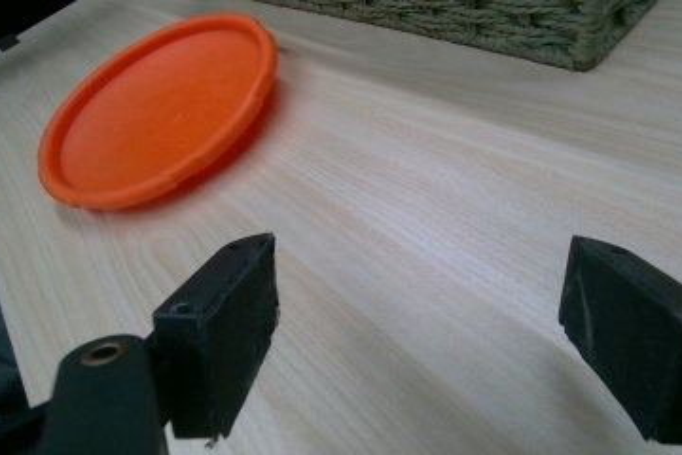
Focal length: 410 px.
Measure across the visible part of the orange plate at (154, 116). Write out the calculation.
Physical span ~ 14.4 cm
Edges: (45, 188), (272, 36)
Span in pixels = sqrt((272 - 45)**2 + (188 - 36)**2) = 273 px
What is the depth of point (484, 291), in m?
0.134
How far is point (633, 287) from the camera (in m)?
0.072
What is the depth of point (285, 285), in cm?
15.8
